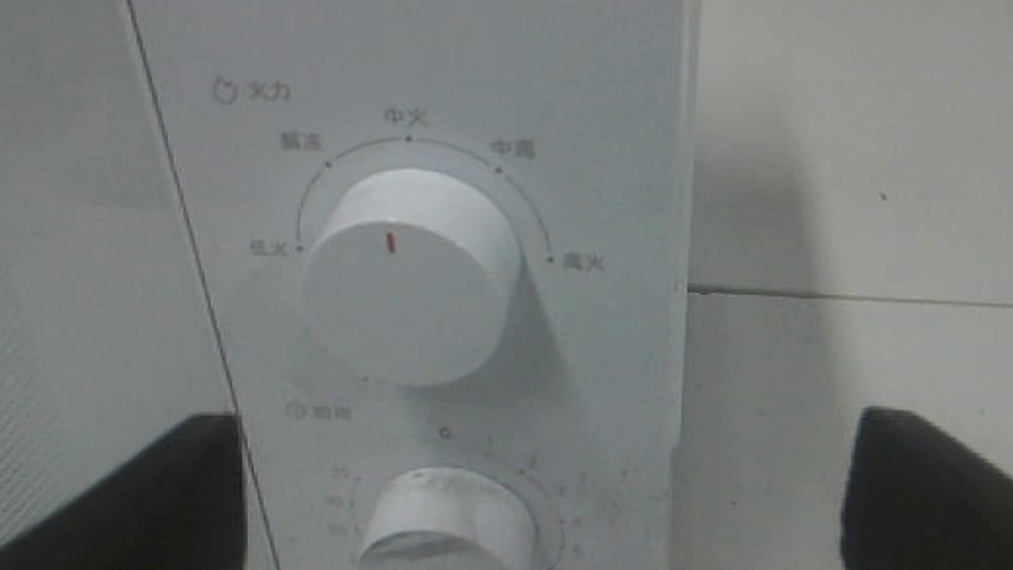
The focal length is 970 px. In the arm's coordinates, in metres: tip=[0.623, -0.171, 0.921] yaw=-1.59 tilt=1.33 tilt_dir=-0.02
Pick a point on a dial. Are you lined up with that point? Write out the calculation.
Dial: at (416, 256)
Spot straight below the gripper: below the picture
Offset right in the picture: about -0.021 m
Offset up in the picture: about 0.051 m
Picture right, in the arm's axes = (cos(yaw), sin(yaw)) = (cos(-1.59), sin(-1.59)) = (-0.019, -1.000)
Picture up, in the arm's axes = (-sin(yaw), cos(yaw)) = (1.000, -0.019)
Move = offset right * picture right + offset up * picture up = -0.021 * (-0.019, -1.000) + 0.051 * (1.000, -0.019) = (0.051, 0.020) m
Target = tip + move = (0.623, -0.171) + (0.051, 0.020) = (0.674, -0.151) m
Length of the move = sqrt(0.051^2 + 0.020^2) = 0.055 m
Lined up (within 0.02 m)? 0.055 >= 0.02, so no
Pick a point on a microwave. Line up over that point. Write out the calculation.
Microwave: at (307, 98)
Spot straight below the gripper: below the picture
Offset right in the picture: about -0.040 m
Offset up in the picture: about 0.072 m
Picture right, in the arm's axes = (cos(yaw), sin(yaw)) = (cos(-1.59), sin(-1.59)) = (-0.019, -1.000)
Picture up, in the arm's axes = (-sin(yaw), cos(yaw)) = (1.000, -0.019)
Move = offset right * picture right + offset up * picture up = -0.040 * (-0.019, -1.000) + 0.072 * (1.000, -0.019) = (0.073, 0.039) m
Target = tip + move = (0.623, -0.171) + (0.073, 0.039) = (0.696, -0.132) m
Length of the move = sqrt(0.073^2 + 0.039^2) = 0.083 m
Lined up to begin with (within 0.02 m)? 0.083 >= 0.02, so no
